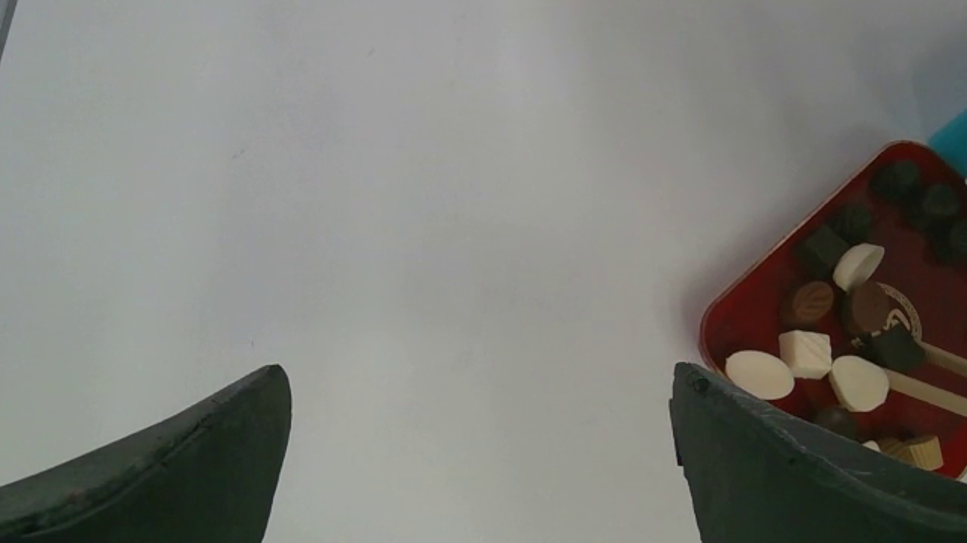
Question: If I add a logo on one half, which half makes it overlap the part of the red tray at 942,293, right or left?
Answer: right

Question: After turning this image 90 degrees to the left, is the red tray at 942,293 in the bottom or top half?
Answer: top

